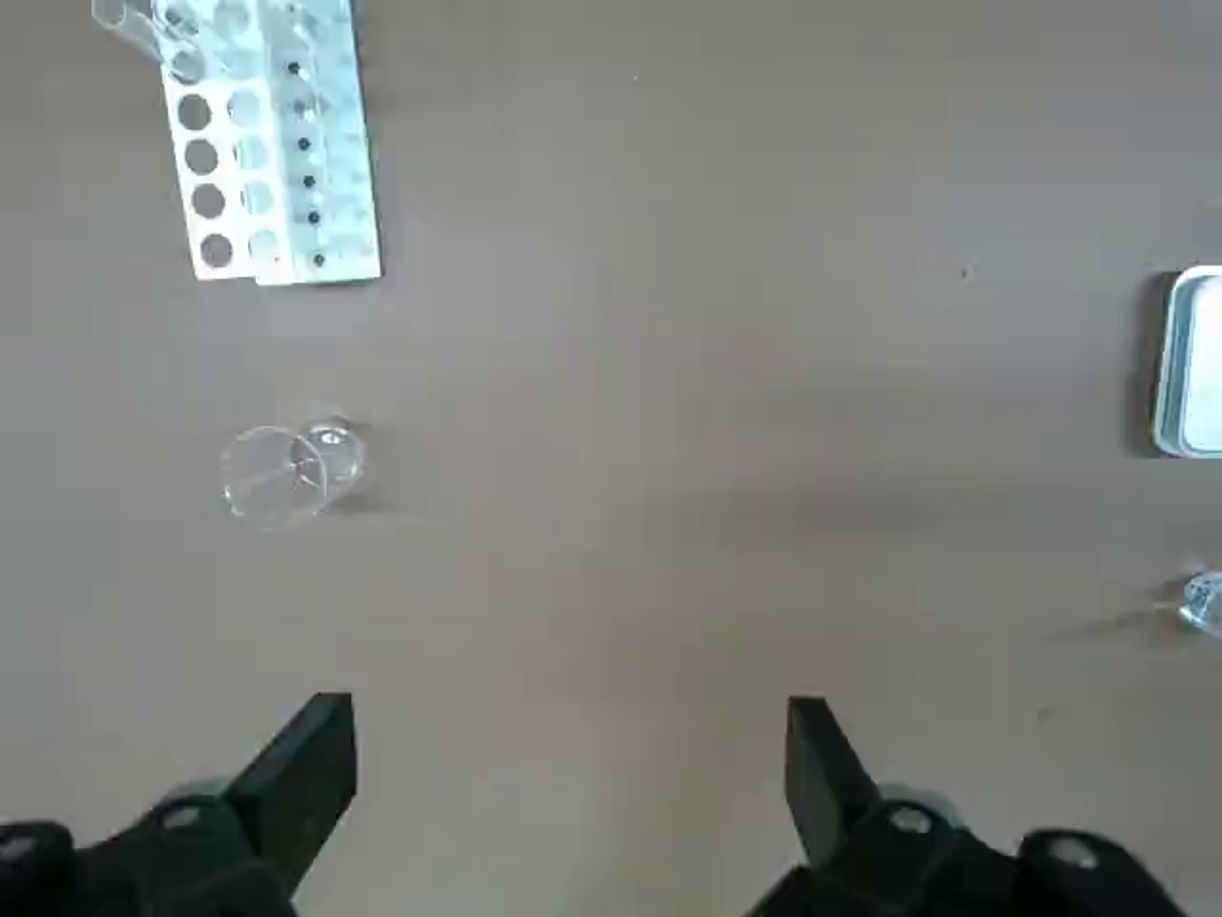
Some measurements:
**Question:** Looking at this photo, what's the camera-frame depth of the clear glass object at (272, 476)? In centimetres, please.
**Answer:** 62.6 cm

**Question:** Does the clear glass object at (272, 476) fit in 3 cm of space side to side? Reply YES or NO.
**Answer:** NO

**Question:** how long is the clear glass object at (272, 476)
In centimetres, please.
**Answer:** 12.5 cm

